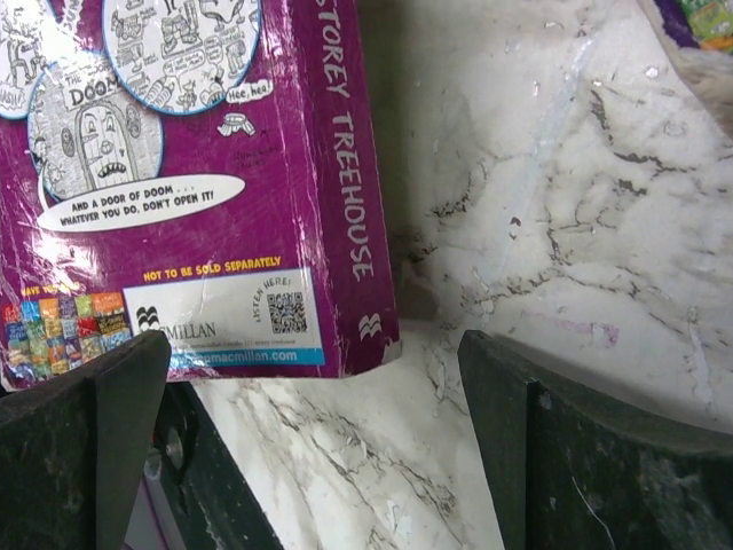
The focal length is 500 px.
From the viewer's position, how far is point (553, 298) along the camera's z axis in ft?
0.446

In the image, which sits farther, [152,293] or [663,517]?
[152,293]

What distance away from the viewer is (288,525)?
0.829 feet

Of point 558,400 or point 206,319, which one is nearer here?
point 558,400

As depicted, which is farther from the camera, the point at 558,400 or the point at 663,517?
the point at 558,400

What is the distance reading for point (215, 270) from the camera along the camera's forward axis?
0.454 feet

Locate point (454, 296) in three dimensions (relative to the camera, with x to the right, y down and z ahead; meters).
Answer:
(0.028, 0.007, 0.162)

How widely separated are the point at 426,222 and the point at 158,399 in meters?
0.100

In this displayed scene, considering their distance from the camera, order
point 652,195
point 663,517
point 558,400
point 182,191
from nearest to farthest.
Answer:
point 663,517 → point 558,400 → point 652,195 → point 182,191

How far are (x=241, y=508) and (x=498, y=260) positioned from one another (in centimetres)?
24.1

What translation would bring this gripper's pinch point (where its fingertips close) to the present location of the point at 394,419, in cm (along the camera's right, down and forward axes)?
(2.7, 3.5, 3.9)

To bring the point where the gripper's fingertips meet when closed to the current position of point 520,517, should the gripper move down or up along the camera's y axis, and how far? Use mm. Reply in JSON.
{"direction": "down", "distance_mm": 31}

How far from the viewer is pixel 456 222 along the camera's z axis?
6.30 inches

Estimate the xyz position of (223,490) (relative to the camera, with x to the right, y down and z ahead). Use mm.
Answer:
(-94, 142, 319)

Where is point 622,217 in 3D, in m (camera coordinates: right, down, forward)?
(0.061, -0.014, 0.122)

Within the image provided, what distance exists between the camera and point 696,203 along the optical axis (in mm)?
110

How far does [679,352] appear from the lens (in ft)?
0.373

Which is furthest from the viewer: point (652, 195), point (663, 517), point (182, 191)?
point (182, 191)

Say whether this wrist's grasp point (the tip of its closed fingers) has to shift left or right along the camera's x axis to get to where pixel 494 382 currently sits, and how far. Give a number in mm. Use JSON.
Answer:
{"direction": "right", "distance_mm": 47}

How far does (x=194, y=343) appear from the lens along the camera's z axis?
14.5 centimetres

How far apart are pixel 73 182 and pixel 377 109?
10.8cm

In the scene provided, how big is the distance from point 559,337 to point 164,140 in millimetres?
121

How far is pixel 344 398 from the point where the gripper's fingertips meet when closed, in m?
0.071

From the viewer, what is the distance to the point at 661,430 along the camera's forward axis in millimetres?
77

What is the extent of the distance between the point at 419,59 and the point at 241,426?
0.224m

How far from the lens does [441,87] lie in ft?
0.531

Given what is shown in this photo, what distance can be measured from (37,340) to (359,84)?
140mm
